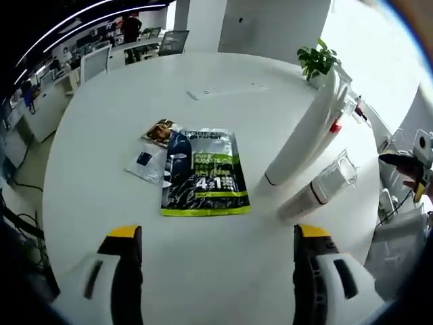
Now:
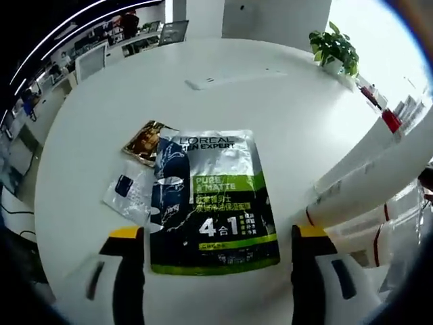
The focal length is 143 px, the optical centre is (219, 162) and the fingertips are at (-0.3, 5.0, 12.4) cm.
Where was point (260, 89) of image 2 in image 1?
[245, 101]
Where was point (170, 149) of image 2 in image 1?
[178, 137]
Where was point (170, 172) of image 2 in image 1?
[178, 150]
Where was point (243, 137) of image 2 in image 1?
[227, 133]
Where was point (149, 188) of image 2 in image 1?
[163, 160]
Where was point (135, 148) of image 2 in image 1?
[152, 136]
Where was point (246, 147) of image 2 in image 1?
[228, 139]
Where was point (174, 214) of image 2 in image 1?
[180, 175]
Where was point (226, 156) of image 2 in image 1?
[215, 143]
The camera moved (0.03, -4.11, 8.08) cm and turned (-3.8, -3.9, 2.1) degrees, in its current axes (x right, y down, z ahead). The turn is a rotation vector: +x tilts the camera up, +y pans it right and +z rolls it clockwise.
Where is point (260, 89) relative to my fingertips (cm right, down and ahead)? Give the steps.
Match in image 1: (245, 101)
Lens distortion: too large to triangulate
Estimated depth ≈ 25.3 cm
Right of the camera ≈ 8.4 cm
Down from the camera ≈ -14.7 cm
From the fingertips = (right, down, depth) - fingertips = (8.4, -14.7, 25.3) - (-0.3, 5.0, 12.4) = (8.7, -19.7, 12.9) cm
Between the fingers? no
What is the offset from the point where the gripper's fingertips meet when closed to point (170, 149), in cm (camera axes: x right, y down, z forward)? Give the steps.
Match in image 1: (178, 137)
Lens distortion: small
With the camera's turn undone = (178, 137) rotated by (3.8, 3.9, -2.1) degrees = (187, 129)
Shift in y = 129 - 149 = -20 px
Pixels from centre = 129 - 162 = -33 px
Depth = (focal length · move down - pixels from centre · move ahead) / shift = (143 · (-4.11) - (-33) · 8.08) / (-20) = (-587.73 - (-266.64)) / (-20) = -321.09 / (-20) = 16.1 cm
Right of the camera ≈ -5.8 cm
Down from the camera ≈ -1.6 cm
From the fingertips = (right, down, depth) - fingertips = (-5.8, -1.6, 16.1) - (-0.3, 5.0, 12.4) = (-5.5, -6.6, 3.7) cm
Between the fingers? no
